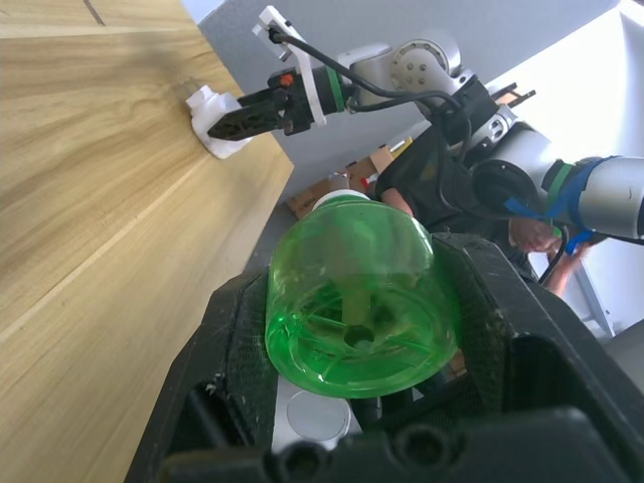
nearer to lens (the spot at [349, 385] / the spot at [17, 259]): spot at [349, 385]
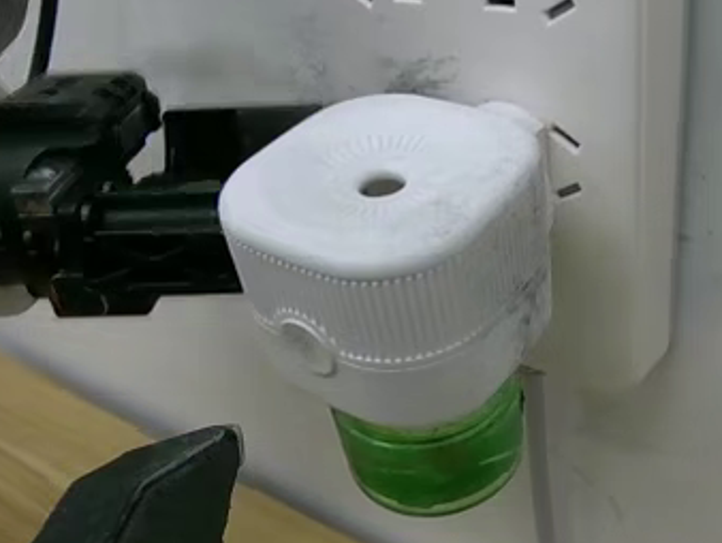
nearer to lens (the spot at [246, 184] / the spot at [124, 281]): spot at [246, 184]
